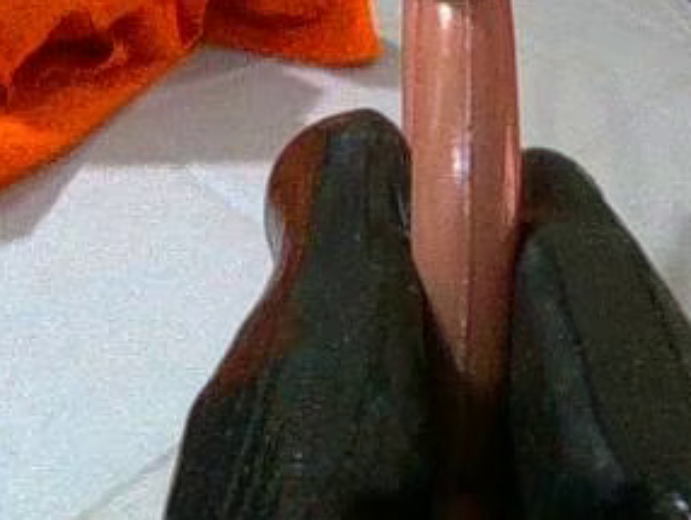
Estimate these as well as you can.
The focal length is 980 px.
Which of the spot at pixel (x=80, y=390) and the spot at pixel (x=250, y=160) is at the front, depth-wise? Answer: The spot at pixel (x=80, y=390)
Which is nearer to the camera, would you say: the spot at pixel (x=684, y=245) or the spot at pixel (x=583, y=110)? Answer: The spot at pixel (x=684, y=245)
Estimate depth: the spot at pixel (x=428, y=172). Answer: 0.077 m
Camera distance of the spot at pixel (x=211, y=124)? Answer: 0.300 m
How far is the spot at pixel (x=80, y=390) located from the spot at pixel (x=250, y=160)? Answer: 0.105 m
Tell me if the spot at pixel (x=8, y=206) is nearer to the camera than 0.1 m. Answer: No
